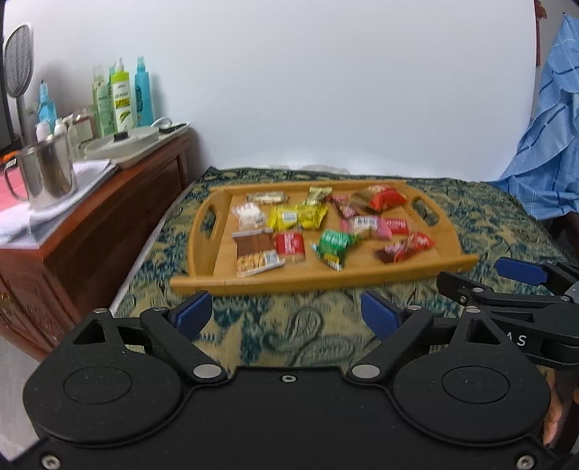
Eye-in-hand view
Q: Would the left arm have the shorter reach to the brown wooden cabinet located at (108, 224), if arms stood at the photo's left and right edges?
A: yes
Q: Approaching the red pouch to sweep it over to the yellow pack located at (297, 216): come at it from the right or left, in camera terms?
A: right
